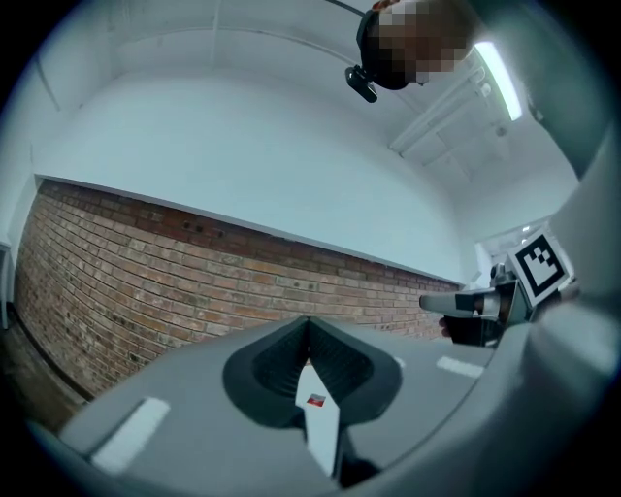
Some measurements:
the point at <392, 308> camera distance (cm):
97.3
sensor-to-point at <416, 283> distance (cm):
115.0
the point at <205, 170> z distance from camera (cm):
55.0
the point at <257, 164> distance from viewpoint (cm):
65.6
camera-to-point at <429, 319> distance (cm):
114.7
